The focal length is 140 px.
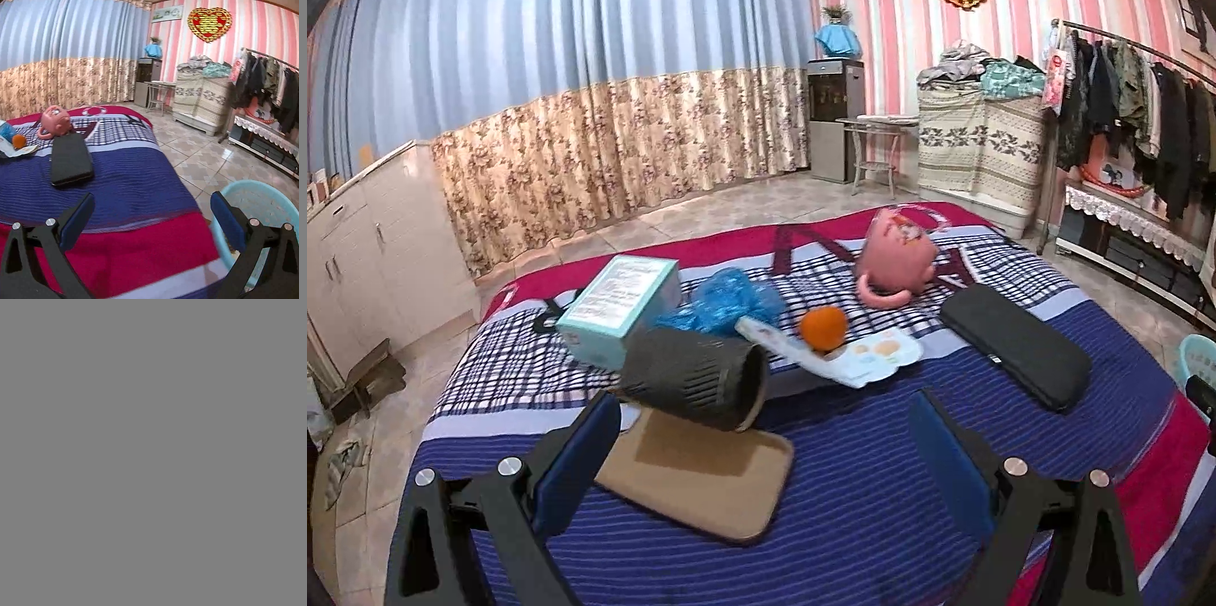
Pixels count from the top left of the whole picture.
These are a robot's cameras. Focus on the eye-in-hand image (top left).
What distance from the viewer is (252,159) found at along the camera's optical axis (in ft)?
4.672

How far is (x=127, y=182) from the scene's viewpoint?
224mm

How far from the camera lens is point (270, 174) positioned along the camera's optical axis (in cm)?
116.4

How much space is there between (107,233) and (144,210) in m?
0.061

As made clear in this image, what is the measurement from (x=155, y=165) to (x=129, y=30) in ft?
9.948

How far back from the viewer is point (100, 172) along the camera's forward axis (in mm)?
232

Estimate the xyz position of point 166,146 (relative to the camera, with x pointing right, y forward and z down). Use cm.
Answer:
(17.2, 142.3, -2.9)

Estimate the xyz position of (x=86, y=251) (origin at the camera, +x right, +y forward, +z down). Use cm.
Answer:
(-7.0, 11.6, 11.3)

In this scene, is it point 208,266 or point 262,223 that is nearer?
point 208,266

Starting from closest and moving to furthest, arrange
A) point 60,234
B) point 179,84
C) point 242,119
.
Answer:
point 60,234 → point 242,119 → point 179,84

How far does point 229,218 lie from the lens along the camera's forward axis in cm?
7.3

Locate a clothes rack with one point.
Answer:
[278,92]

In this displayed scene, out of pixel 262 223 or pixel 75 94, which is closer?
pixel 262 223

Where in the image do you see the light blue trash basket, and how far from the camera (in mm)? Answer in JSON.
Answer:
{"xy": [266, 198], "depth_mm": 240}

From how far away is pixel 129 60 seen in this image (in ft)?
8.032

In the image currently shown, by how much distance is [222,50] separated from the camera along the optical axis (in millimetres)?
1609

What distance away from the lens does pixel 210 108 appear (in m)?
1.701

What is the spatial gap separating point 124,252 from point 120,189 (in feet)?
0.327

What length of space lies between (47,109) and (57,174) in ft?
0.704
